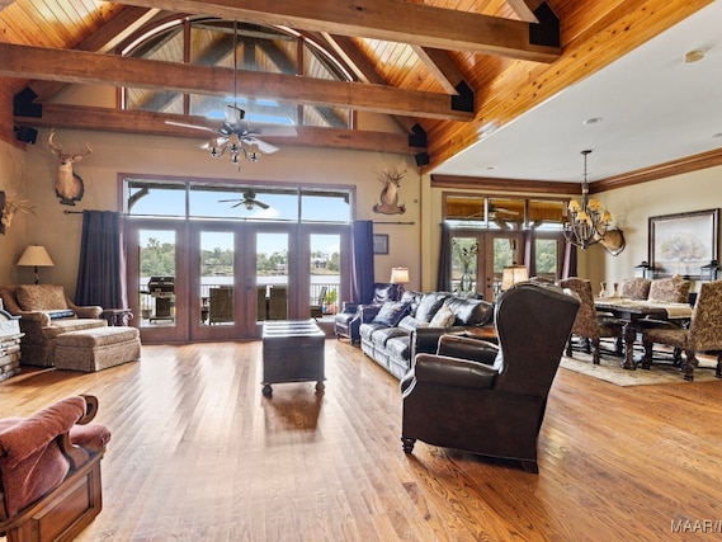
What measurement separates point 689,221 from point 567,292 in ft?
20.2

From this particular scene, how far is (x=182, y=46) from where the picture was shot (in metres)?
6.32

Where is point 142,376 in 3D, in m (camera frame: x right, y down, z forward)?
(-2.55, 1.23, 4.38)

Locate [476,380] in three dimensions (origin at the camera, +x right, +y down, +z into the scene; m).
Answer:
(0.73, 0.70, 2.47)

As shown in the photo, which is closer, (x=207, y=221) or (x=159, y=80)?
(x=159, y=80)

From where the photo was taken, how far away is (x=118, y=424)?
2999 mm

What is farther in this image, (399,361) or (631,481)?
(399,361)

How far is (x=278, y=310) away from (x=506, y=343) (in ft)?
17.3

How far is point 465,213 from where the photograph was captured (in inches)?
322

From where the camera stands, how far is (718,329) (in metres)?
4.55

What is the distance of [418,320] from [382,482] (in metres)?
2.76

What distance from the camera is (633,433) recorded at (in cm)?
304

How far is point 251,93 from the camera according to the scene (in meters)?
5.13

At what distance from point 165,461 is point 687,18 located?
4936 mm

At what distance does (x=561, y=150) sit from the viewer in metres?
6.23

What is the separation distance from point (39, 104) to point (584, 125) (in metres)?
8.02

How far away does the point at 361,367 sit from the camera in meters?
4.94

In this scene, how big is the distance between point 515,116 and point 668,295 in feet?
11.9

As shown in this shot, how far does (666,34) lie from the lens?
3.22 metres

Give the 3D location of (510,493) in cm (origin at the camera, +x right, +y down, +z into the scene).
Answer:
(85, 126, 221)

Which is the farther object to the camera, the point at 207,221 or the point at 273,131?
the point at 207,221

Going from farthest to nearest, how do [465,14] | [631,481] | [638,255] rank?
[638,255]
[465,14]
[631,481]

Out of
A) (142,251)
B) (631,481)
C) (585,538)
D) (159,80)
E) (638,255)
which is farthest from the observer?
(638,255)
